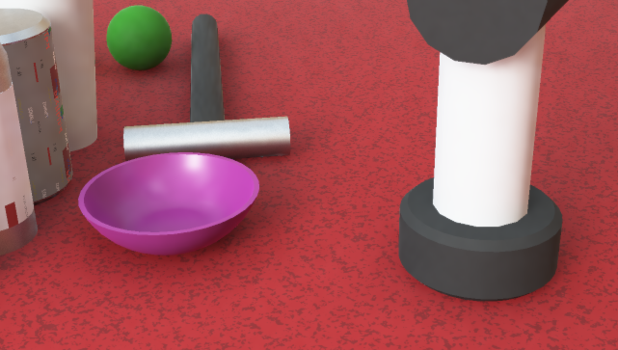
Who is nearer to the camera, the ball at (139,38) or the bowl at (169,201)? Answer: the bowl
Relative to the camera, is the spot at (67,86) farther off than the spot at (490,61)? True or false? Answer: true
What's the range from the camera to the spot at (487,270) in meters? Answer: around 0.417 m
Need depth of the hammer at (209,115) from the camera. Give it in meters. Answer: around 0.590 m
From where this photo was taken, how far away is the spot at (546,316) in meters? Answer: around 0.418 m
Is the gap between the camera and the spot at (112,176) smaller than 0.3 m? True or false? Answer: false
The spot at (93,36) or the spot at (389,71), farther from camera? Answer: the spot at (389,71)
